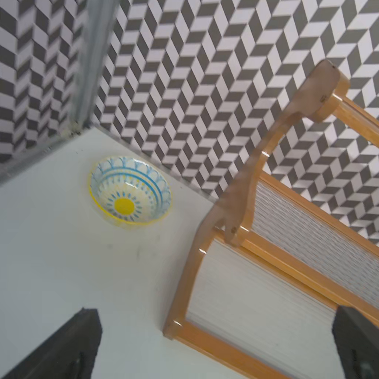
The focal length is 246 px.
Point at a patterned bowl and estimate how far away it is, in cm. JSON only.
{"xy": [130, 191], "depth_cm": 40.6}
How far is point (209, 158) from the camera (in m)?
0.510
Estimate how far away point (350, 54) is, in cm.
37.5
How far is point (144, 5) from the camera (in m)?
0.406
